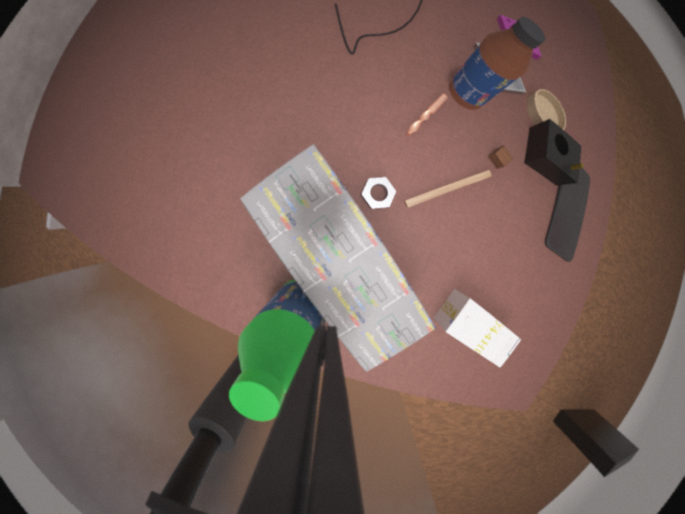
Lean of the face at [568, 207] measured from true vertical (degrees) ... 90 deg
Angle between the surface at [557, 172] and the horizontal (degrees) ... 89 deg
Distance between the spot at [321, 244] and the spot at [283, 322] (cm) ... 7.0 cm
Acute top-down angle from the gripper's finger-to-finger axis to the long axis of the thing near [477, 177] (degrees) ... 22 deg
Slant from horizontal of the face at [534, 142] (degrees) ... 90 deg
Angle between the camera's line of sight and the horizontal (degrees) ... 82 deg
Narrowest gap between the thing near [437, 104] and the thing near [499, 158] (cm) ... 8.8 cm
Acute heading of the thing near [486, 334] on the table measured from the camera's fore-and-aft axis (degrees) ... 57 deg
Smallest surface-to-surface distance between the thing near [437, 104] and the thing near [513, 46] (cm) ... 1.1 cm
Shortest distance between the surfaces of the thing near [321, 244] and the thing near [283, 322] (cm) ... 0.5 cm
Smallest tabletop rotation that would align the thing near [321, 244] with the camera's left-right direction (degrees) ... 56 deg
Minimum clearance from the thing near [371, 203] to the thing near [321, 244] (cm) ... 1.7 cm
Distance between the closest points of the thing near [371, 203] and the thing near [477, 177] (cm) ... 1.6 cm
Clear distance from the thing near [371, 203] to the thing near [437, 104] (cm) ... 6.4 cm
